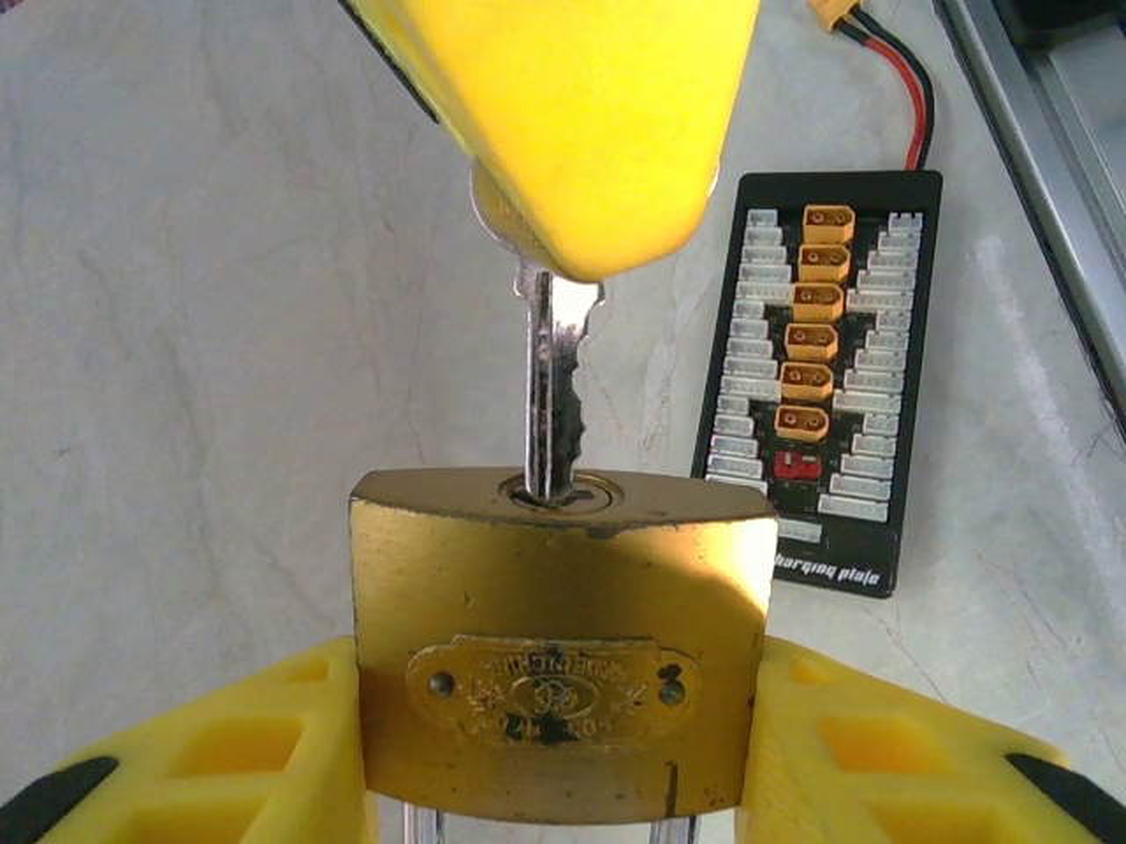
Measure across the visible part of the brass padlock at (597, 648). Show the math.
Actual size ~ 4.5 cm
Endpoints: (358, 639), (760, 655)
Size in pixels = sqrt((760 - 358)**2 + (655 - 639)**2) = 402 px
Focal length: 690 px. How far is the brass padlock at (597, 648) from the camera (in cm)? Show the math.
Depth = focal length * actual size / size in pixels = 690 * 4.5 / 402 = 7.7 cm
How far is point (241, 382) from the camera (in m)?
0.344
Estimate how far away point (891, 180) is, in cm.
23.2
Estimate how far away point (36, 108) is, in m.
0.467
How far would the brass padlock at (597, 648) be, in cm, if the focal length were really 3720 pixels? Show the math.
Depth = focal length * actual size / size in pixels = 3720 * 4.5 / 402 = 41.6 cm
